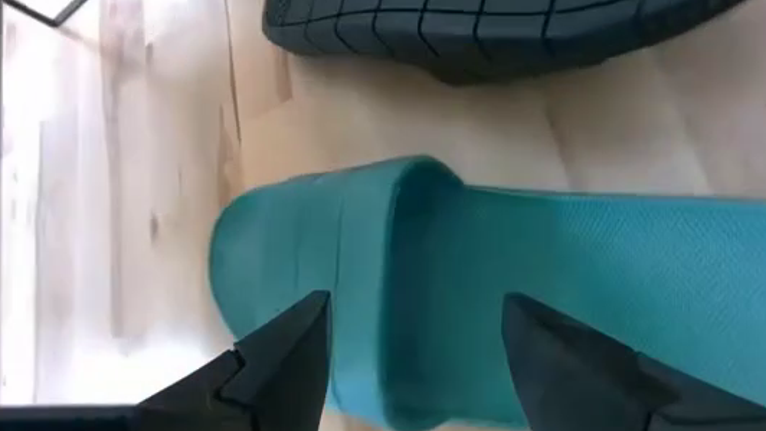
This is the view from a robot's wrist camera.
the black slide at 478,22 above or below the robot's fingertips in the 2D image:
above
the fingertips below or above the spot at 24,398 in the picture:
above
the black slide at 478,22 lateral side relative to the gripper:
right
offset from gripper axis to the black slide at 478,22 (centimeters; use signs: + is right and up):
(2.9, 6.9)
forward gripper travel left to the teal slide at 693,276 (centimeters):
5.8
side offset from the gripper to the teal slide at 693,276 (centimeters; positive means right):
10.7
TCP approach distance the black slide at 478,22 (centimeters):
9.8
